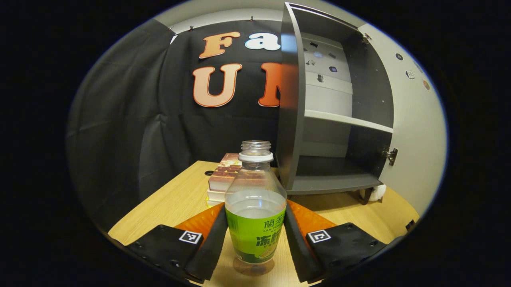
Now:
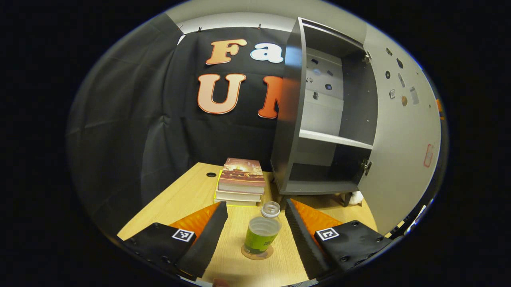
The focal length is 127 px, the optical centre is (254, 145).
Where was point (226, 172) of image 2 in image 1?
[221, 168]
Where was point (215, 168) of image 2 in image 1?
[215, 166]
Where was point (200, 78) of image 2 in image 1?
[194, 72]
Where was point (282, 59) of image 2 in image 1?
[278, 46]
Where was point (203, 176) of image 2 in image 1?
[200, 175]
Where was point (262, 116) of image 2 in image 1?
[263, 106]
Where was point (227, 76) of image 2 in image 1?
[222, 67]
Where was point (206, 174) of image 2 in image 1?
[205, 173]
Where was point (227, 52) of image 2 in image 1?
[221, 45]
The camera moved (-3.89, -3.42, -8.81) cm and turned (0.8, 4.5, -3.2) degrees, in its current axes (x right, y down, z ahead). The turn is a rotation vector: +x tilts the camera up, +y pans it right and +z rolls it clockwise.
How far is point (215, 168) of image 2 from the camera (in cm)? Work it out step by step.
In image 1: (215, 166)
Lens distortion: too large to triangulate
Depth by eye ≈ 77.6 cm
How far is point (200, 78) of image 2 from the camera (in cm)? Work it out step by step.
In image 1: (194, 72)
Lens distortion: too large to triangulate
Depth by eye ≈ 72.4 cm
